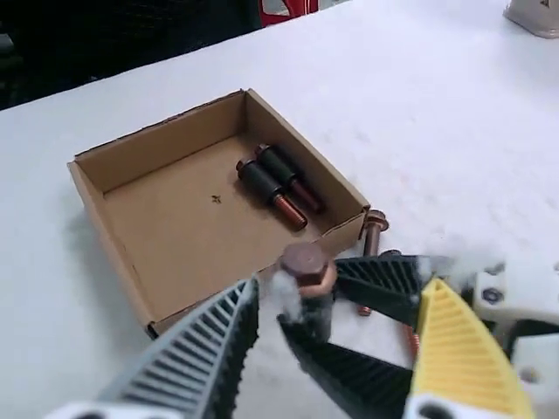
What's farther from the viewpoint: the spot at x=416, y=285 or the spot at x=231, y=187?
The spot at x=231, y=187.

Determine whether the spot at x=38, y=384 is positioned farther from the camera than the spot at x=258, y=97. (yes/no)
No.

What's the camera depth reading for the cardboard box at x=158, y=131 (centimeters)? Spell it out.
Thirty-one centimetres.

